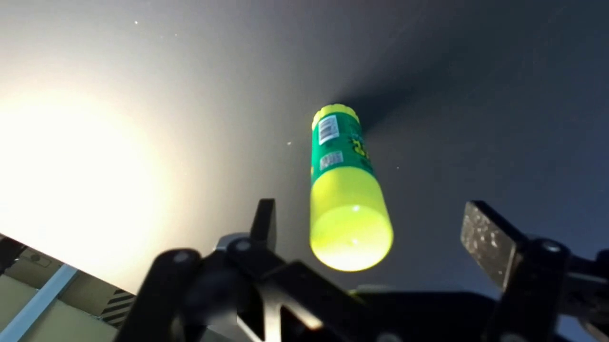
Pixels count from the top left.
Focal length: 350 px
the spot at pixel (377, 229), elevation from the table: 11 cm
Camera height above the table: 22 cm
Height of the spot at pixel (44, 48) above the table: 0 cm
